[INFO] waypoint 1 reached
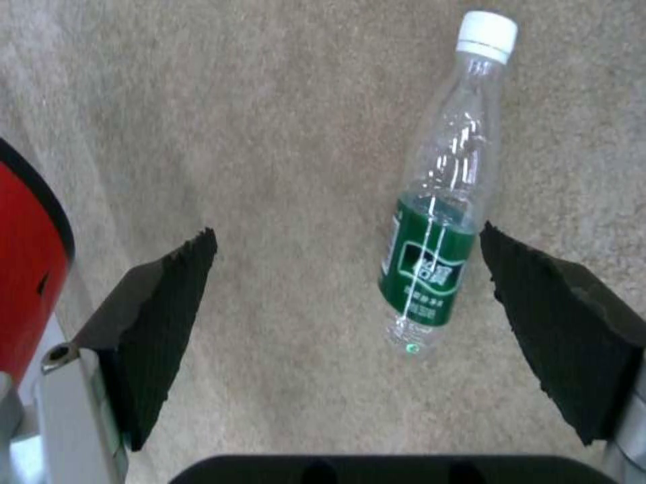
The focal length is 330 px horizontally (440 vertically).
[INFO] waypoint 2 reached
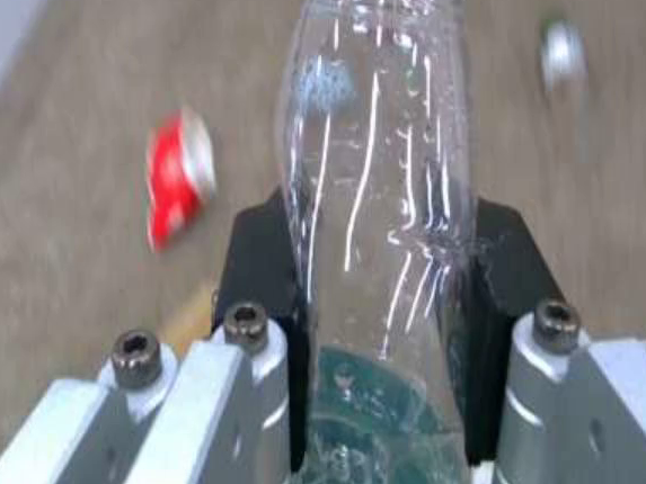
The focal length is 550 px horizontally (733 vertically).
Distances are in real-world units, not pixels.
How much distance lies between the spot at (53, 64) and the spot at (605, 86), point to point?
956 mm
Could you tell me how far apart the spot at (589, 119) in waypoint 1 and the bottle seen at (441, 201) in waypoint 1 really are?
109 mm
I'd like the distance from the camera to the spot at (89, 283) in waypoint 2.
777 mm
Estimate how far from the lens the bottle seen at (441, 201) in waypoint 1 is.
220 mm
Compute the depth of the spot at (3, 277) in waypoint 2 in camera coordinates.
811 mm
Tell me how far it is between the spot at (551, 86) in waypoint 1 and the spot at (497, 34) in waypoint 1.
58 mm
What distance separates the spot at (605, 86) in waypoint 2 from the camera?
768 mm
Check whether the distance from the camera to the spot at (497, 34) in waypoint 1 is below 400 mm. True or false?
true
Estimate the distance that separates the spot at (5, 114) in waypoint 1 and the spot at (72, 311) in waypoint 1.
242 mm
